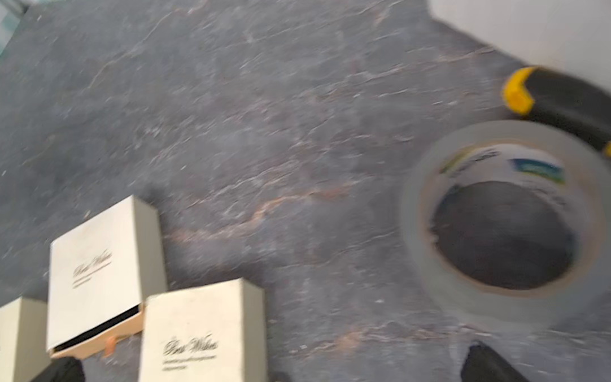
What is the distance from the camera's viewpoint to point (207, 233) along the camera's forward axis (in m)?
0.32

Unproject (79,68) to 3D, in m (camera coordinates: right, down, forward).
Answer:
(-0.321, -0.163, 0.501)

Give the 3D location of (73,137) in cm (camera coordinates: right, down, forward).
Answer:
(-29.0, -6.2, 44.3)

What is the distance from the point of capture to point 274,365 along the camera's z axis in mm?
265

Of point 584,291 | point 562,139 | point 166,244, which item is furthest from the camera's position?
point 166,244

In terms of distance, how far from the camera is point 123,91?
444 millimetres

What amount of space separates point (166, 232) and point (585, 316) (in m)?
0.30

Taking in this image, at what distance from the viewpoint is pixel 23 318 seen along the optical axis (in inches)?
12.41

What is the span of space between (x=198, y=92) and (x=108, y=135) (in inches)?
4.88

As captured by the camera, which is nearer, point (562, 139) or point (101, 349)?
point (562, 139)

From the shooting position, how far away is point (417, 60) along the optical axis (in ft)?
1.06

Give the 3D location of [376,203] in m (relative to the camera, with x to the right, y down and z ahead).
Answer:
(0.050, 0.007, 0.286)

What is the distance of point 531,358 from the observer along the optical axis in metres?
0.23

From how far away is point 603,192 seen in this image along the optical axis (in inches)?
7.88

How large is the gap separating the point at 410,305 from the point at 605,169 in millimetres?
123

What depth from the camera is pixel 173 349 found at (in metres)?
0.25

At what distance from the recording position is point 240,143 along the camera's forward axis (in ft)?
1.15

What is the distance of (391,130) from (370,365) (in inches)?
6.30

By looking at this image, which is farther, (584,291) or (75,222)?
(75,222)

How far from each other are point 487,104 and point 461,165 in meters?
0.08

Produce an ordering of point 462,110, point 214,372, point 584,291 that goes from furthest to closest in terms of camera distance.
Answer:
point 462,110
point 214,372
point 584,291

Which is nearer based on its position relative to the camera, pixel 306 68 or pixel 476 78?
pixel 476 78
